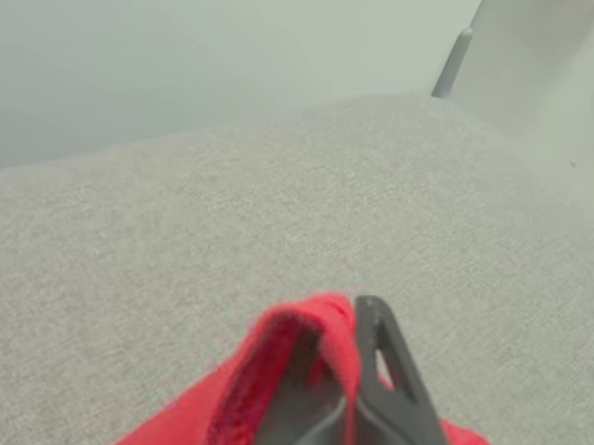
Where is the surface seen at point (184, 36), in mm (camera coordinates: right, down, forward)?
(-138, -230, 766)

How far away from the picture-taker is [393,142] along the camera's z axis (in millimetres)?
543

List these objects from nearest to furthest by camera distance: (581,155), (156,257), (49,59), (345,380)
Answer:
(345,380) → (156,257) → (49,59) → (581,155)

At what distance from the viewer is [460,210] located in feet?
1.558

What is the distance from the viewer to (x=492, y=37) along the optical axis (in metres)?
2.068

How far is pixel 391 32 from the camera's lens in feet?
3.354

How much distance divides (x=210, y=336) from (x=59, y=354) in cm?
7.5

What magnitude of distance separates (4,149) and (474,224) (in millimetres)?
538

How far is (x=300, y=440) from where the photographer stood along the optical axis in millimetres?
75

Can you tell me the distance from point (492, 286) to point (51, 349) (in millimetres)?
290

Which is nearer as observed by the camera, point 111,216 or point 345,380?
point 345,380

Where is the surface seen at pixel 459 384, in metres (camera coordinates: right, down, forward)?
(0.096, 0.096, 0.335)

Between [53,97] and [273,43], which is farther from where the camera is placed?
[273,43]

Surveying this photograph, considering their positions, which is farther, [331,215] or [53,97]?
[53,97]

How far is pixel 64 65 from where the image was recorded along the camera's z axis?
686 millimetres

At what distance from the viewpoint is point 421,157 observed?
527 mm

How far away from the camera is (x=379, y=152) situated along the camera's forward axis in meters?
0.516

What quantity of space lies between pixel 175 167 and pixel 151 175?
0.074 feet

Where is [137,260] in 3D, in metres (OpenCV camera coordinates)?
(-0.091, 0.022, 0.344)

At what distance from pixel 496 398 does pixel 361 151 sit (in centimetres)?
25.0

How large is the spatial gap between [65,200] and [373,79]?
789 mm

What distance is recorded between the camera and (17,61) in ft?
2.133

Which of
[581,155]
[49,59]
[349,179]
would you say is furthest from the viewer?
[581,155]
